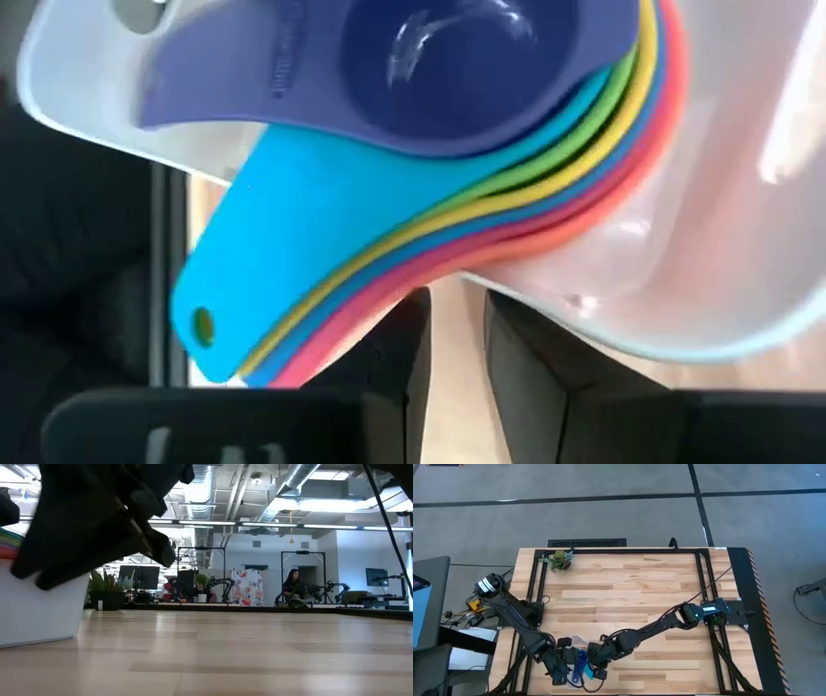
- What distance is pixel (501, 317) from the camera at?
Options: 9 cm | 17 cm
- 9 cm
- What's the distance to pixel (187, 186) from the camera position?
Options: 19 cm | 33 cm
- 19 cm
- what is distance of pixel (131, 213) to the camera
Options: 20 cm | 13 cm
- 20 cm
- Let me know the depth of pixel (392, 279).
Options: 37 cm | 10 cm | 72 cm | 19 cm
- 10 cm
